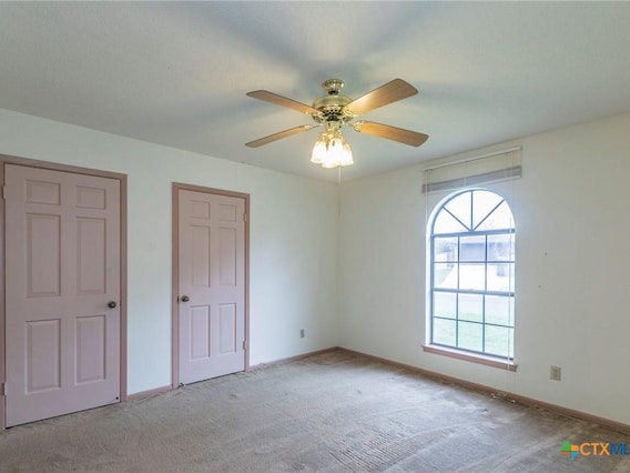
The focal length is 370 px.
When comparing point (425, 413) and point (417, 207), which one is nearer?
point (425, 413)

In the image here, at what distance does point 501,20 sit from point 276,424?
9.90 feet

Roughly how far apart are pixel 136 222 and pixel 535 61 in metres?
3.35

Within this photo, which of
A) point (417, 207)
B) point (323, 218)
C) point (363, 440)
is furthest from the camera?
point (323, 218)

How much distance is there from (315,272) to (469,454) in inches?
117

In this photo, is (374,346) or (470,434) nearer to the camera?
(470,434)

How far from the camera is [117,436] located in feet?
8.68

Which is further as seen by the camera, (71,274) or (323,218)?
(323,218)

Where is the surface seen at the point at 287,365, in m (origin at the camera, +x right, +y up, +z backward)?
(-0.34, -1.59, -4.49)

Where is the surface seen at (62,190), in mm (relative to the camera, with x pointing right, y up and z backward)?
(-2130, 388, -2996)

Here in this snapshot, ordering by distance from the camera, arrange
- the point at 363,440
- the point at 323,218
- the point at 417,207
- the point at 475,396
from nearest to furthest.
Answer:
the point at 363,440, the point at 475,396, the point at 417,207, the point at 323,218

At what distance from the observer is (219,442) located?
261 cm

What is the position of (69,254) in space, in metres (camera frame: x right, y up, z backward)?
(-2.09, -0.16, -3.02)

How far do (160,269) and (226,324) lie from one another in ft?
3.29

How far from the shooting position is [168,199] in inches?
144

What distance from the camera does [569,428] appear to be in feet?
9.62

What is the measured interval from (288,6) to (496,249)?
314 centimetres

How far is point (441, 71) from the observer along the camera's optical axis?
7.35 ft

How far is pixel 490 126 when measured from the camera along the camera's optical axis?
3.18 meters

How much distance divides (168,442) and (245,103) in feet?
8.23

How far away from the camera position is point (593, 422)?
9.94ft

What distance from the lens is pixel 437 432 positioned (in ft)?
9.27

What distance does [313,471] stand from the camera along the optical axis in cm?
230
